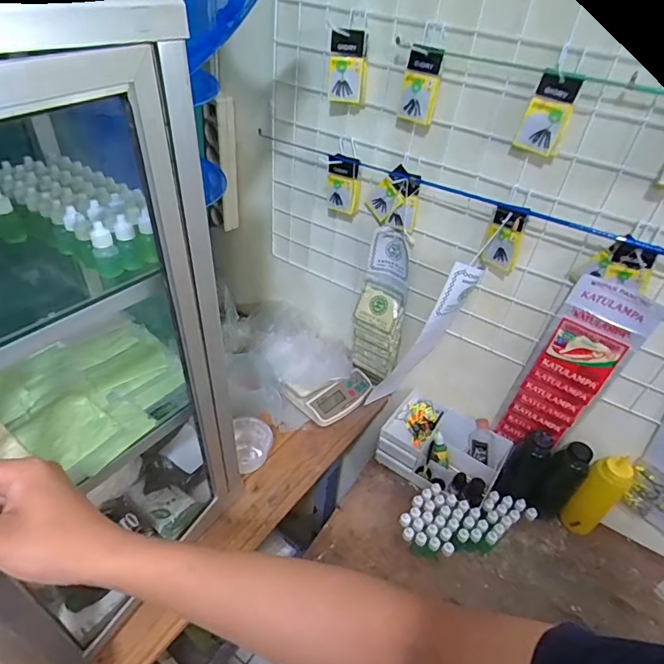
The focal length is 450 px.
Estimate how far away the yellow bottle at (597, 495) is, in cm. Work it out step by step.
Edge pixels: (625, 456), (573, 533)
Physical size ≈ 16.5 cm
Size in the image = √((625 - 573)² + (533 - 456)²) = 93 px
Depth = focal length · physical size / size in the image = 450 · 16.5 / 93 = 79.8 cm
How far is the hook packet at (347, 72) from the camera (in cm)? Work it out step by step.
Edge pixels: (350, 29), (345, 104)
Physical size ≈ 11.2 cm
Size in the image = √((350 - 345)² + (104 - 29)²) = 75 px
Depth = focal length · physical size / size in the image = 450 · 11.2 / 75 = 67.2 cm
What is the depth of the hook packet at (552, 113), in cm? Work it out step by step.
Edge pixels: (564, 74), (532, 153)
Physical size ≈ 10.8 cm
Size in the image = √((564 - 532)² + (153 - 74)²) = 85 px
Depth = focal length · physical size / size in the image = 450 · 10.8 / 85 = 57.2 cm
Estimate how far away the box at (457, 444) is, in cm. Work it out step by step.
Edge pixels: (384, 423), (495, 479)
Physical size ≈ 25.0 cm
Size in the image = √((495 - 384)² + (479 - 423)²) = 124 px
Depth = focal length · physical size / size in the image = 450 · 25.0 / 124 = 90.7 cm
